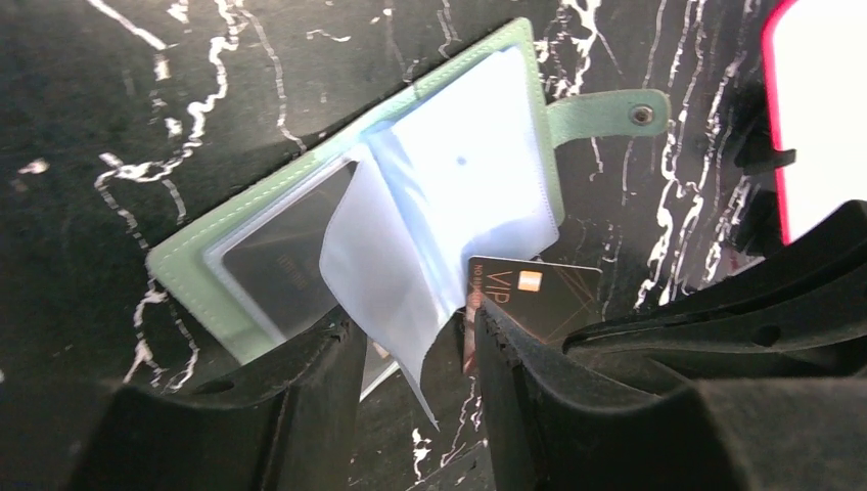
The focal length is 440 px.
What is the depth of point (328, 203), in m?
0.15
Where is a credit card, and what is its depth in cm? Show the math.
Location: (543, 292)
Edges: (469, 296), (601, 308)
Size in pixels = sqrt((601 - 469)^2 + (308 - 296)^2) = 133 px
Real size: about 5.8 cm
Distance from the camera = focal length * real size / size in pixels = 440 * 5.8 / 133 = 19.2 cm
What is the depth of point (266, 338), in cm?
16.0
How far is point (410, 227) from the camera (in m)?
0.17
